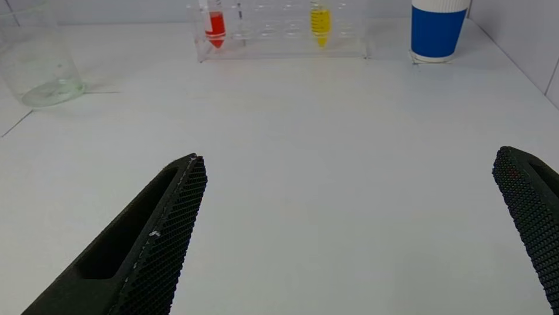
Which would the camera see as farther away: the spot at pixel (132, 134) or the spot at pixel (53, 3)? The spot at pixel (53, 3).
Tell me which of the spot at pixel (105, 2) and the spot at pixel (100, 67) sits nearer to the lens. The spot at pixel (100, 67).
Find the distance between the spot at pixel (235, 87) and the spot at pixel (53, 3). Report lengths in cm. 44.5 cm.
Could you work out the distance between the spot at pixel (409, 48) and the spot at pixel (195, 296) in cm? 45.6 cm.
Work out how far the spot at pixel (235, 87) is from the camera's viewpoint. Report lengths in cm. 48.3 cm.
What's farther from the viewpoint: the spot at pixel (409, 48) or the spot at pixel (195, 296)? The spot at pixel (409, 48).
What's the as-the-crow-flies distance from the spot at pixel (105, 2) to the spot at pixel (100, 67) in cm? 20.3 cm.
